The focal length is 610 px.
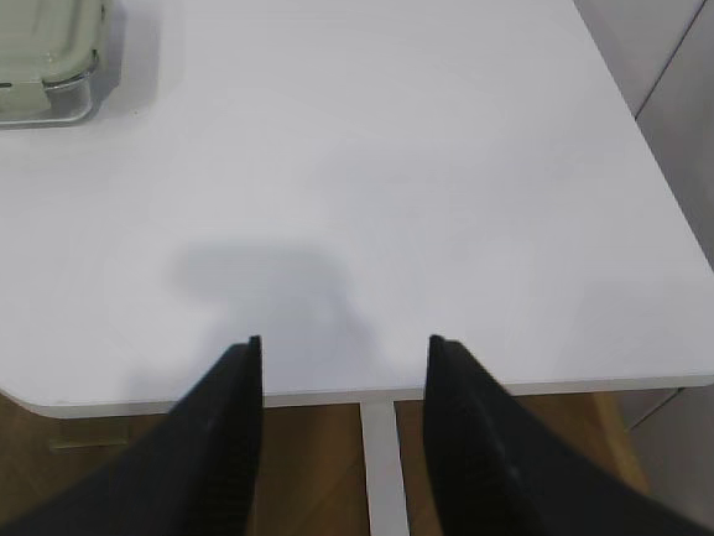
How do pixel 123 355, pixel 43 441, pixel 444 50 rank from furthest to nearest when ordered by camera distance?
1. pixel 43 441
2. pixel 444 50
3. pixel 123 355

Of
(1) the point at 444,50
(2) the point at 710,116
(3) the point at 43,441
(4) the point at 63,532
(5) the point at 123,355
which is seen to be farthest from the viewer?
(3) the point at 43,441

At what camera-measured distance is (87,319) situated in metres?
0.34

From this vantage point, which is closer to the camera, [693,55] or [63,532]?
[63,532]

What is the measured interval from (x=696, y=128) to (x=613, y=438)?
46.7 cm

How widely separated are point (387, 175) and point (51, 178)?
0.22 meters

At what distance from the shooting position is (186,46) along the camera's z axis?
483 mm

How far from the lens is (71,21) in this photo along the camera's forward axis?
39.2cm

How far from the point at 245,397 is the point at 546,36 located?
1.686 ft

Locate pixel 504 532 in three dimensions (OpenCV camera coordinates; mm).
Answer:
(18, 32, 75)

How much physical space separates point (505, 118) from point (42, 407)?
365 millimetres

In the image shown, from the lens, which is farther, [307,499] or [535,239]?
[307,499]

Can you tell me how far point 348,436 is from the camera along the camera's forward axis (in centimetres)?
116.7

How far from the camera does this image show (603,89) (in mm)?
493

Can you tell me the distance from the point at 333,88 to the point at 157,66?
137 mm

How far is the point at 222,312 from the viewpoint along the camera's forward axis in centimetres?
35.3

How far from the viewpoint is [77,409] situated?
0.32m

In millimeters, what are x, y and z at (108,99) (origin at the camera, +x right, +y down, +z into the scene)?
(-182, -123, 443)

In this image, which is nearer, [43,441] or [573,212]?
[573,212]

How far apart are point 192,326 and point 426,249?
15.2 cm

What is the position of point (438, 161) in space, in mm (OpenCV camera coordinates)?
(59, -76, 435)

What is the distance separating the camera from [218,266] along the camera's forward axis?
0.37 meters

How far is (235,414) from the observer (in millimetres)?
94
